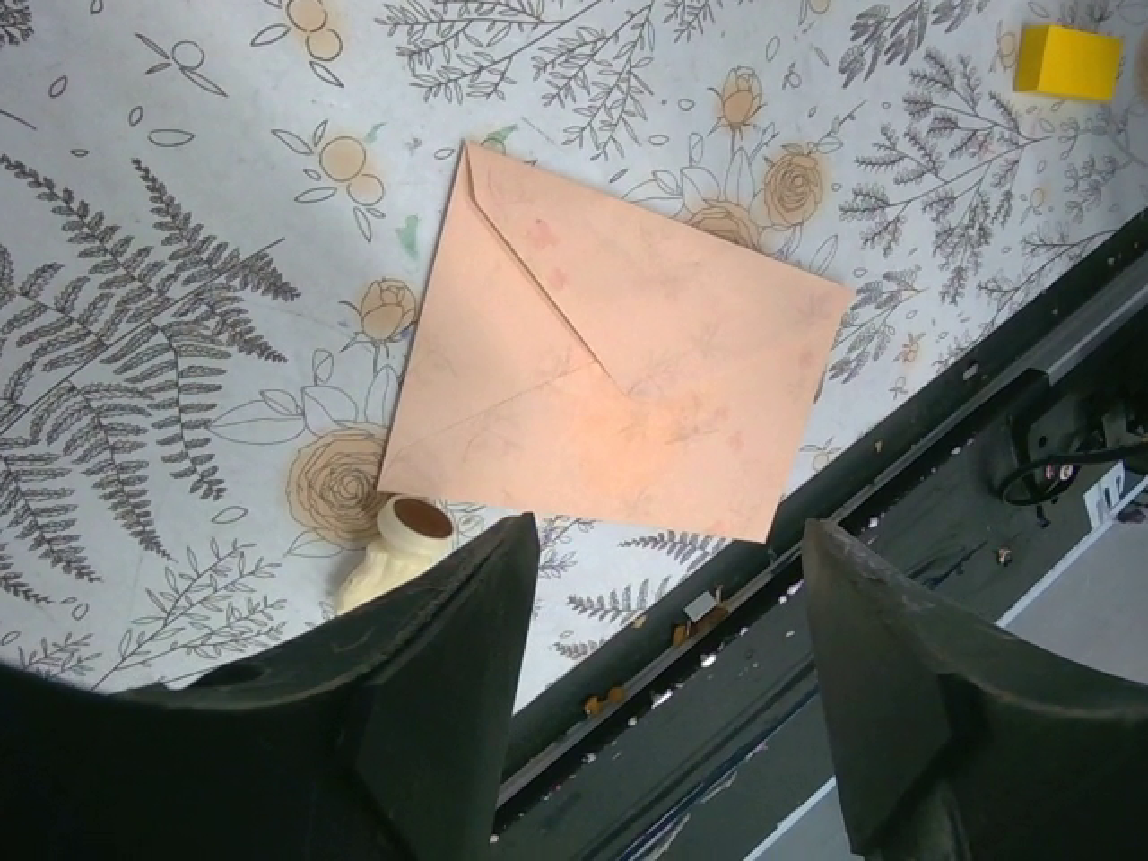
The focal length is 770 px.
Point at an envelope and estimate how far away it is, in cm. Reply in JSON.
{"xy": [625, 341], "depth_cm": 27.1}
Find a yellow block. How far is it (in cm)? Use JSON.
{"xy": [1068, 58], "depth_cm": 32.1}
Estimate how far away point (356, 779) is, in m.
0.070
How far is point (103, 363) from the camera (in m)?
0.204
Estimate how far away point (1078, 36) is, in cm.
32.0
